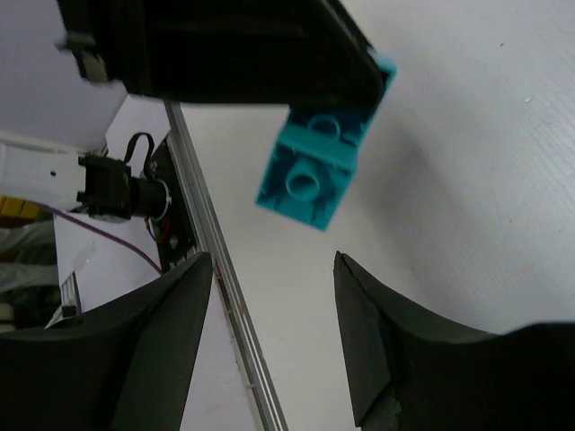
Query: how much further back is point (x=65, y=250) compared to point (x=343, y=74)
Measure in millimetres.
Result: 820 millimeters.
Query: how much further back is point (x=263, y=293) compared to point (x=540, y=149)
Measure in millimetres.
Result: 173 millimeters.
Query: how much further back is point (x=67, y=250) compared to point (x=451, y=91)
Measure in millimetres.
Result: 631 millimeters.
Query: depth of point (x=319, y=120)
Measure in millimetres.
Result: 137 millimeters.
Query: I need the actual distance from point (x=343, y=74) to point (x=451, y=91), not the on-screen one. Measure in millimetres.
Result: 215 millimeters.
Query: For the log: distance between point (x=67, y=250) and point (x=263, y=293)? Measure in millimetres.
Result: 748 millimeters.
